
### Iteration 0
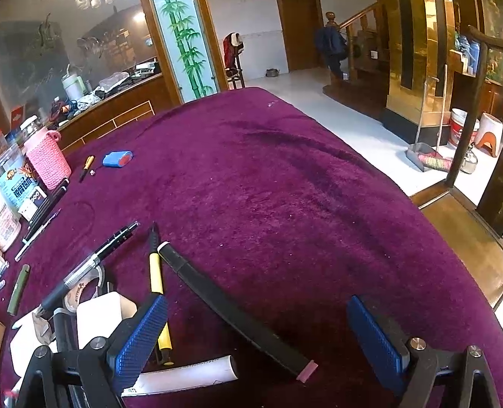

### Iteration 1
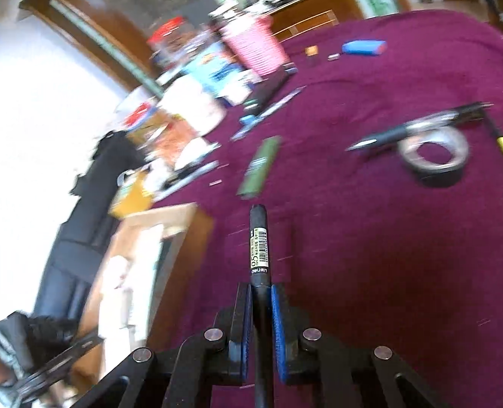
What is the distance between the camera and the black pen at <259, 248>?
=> 5.1 in
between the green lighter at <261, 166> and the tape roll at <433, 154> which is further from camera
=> the green lighter
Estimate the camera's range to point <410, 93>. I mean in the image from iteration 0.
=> 54.5 in
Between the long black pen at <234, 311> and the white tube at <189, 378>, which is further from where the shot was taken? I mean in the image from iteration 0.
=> the long black pen
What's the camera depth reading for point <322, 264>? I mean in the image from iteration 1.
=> 6.1 in
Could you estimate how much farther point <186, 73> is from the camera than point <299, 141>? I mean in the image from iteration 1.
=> 7.0 in
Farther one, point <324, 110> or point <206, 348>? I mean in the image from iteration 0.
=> point <324, 110>
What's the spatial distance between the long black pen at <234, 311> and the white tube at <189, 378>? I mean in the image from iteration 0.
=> 1.9 in
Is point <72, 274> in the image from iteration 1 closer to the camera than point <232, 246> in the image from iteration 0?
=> no
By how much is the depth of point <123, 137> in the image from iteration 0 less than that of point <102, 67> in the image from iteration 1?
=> 27.2 in
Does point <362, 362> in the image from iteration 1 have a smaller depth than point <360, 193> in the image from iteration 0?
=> yes
